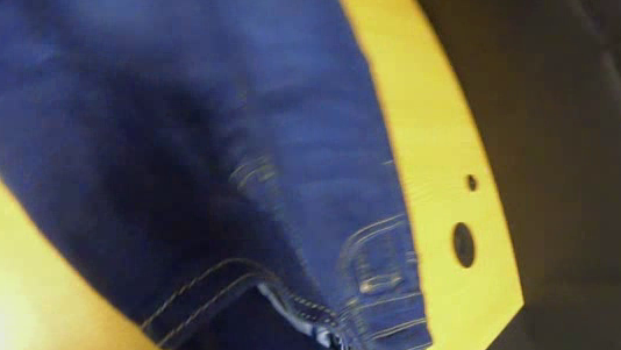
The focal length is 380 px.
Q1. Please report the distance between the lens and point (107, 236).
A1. Approximately 16.2 cm.

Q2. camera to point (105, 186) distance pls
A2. Approximately 16.9 cm.

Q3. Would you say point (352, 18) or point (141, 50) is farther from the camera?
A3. Point (352, 18).

